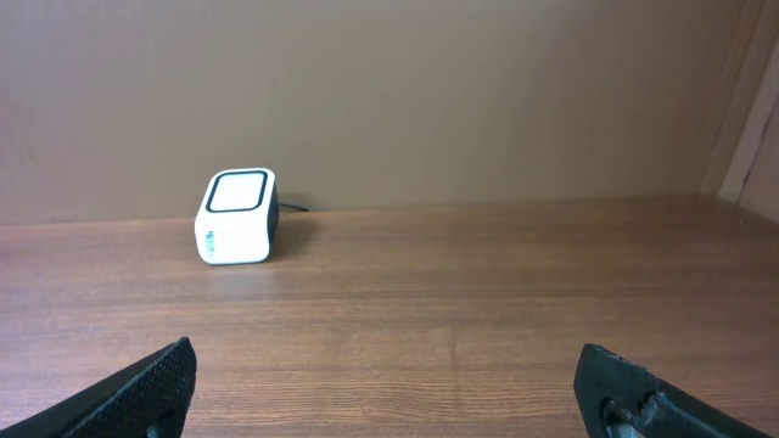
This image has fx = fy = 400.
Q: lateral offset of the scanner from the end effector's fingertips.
The left-right offset of the scanner with respect to the end effector is 18.3 centimeters left.

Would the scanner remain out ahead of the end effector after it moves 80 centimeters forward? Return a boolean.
false

